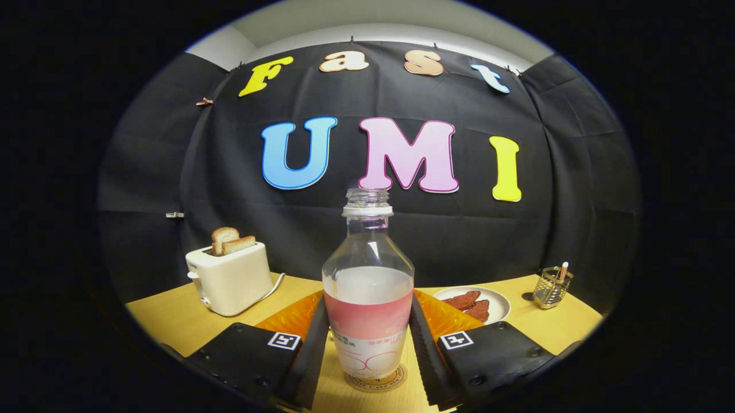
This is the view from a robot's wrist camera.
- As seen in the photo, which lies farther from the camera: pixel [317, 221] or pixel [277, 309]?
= pixel [317, 221]
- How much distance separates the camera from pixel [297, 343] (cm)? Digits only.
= 6.1
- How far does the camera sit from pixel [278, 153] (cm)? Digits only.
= 60.7
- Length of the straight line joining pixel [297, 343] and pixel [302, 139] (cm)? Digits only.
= 69.2
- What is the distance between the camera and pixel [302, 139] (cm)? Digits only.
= 59.9
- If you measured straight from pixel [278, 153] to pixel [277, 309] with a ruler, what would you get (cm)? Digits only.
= 59.2
